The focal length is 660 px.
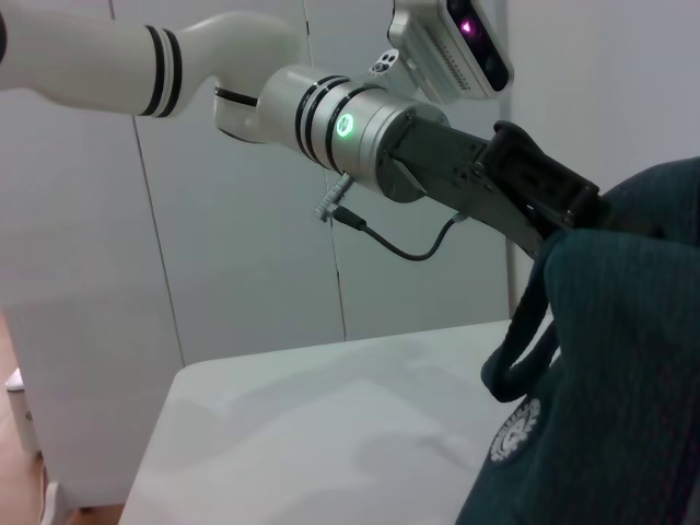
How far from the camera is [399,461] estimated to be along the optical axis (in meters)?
0.495

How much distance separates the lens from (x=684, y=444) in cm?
19.3

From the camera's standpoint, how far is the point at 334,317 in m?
1.479

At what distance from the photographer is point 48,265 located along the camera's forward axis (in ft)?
4.696

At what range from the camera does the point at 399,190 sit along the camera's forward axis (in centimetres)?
37.5

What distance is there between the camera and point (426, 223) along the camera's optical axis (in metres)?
1.398

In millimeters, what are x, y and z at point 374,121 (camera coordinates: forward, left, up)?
(370, -10, 80)

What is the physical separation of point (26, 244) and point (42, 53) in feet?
3.843

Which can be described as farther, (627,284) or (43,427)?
(43,427)

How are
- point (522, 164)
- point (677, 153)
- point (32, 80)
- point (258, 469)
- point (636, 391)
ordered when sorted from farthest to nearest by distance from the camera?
point (677, 153) → point (258, 469) → point (32, 80) → point (522, 164) → point (636, 391)

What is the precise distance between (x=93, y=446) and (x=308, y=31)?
3.489ft

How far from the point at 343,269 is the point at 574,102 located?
25.21 inches

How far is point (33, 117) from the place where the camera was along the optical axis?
53.07 inches

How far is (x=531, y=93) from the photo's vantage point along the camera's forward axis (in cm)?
114.0

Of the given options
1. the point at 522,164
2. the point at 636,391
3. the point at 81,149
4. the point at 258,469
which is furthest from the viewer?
the point at 81,149

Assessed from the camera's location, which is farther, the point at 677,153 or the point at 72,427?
the point at 72,427

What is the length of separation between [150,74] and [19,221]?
3.733 ft

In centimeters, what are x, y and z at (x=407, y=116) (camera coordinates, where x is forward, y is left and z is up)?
(36.0, -2.7, 8.0)

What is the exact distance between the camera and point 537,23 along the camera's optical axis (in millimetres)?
1069

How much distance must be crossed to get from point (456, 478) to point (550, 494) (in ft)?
0.904

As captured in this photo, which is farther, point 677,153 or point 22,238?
point 22,238

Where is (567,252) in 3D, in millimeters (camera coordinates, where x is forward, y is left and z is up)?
(212, -67, 4)

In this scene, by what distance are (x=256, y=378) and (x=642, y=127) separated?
51.9 centimetres
